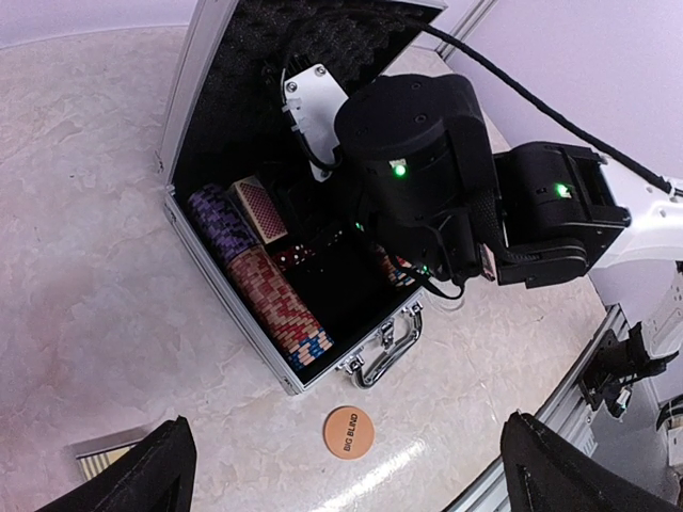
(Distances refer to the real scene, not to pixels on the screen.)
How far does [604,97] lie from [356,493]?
31.51 inches

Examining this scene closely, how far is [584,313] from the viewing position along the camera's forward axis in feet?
1.907

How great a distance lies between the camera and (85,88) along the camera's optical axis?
1.113 feet

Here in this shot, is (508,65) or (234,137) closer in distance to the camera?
(234,137)

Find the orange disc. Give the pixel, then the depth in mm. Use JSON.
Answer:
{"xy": [349, 432], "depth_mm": 309}

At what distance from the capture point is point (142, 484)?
0.066 m

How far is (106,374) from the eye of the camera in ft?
0.798

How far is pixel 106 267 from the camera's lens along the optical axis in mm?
279

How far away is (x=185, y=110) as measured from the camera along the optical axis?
225 mm

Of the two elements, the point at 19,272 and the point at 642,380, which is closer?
the point at 19,272

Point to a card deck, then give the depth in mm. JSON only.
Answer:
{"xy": [259, 208], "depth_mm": 340}

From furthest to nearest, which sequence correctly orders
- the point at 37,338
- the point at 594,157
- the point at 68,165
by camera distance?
the point at 68,165 > the point at 37,338 > the point at 594,157

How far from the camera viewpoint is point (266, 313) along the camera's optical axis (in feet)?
0.957

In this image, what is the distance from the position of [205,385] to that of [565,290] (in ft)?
1.912

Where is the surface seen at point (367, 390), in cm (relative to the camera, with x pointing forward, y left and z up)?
(33.9, -2.4, -12.6)

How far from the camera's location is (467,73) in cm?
82.8

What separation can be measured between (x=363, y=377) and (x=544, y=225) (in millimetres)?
221

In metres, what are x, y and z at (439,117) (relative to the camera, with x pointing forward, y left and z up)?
(0.146, -0.040, 0.058)

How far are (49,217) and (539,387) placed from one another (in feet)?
1.972
